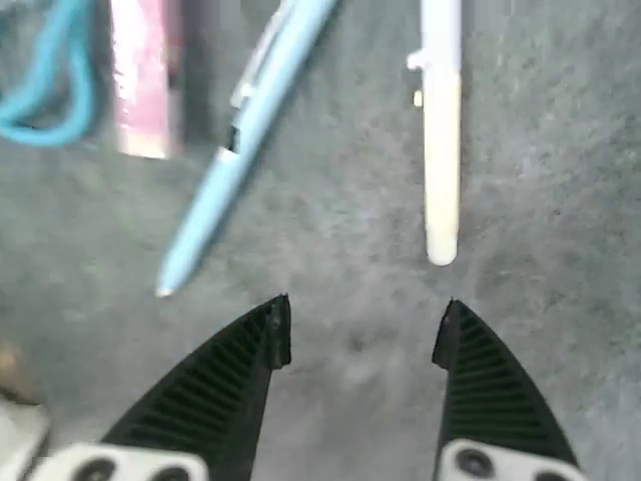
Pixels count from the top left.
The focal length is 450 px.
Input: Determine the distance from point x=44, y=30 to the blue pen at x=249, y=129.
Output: My estimate is 0.078 m.
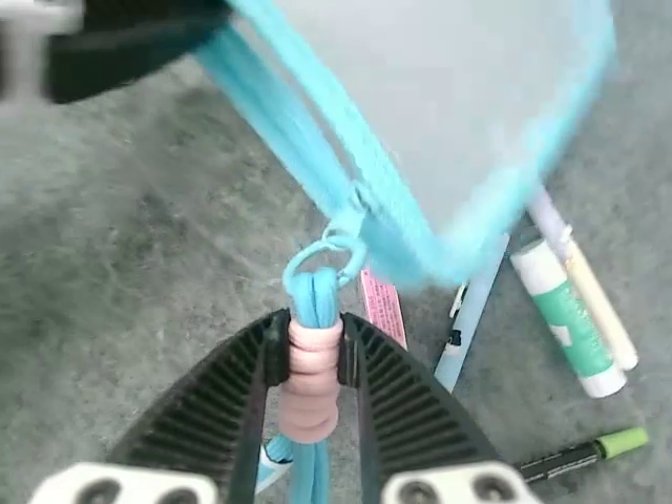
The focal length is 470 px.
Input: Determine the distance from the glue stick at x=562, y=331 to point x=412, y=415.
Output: My estimate is 0.171 m.
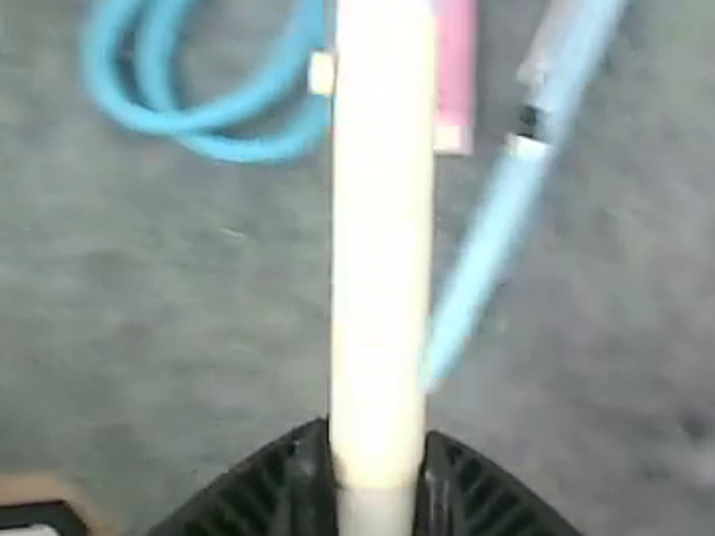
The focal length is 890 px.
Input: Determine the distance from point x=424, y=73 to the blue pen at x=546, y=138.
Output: My estimate is 0.135 m.
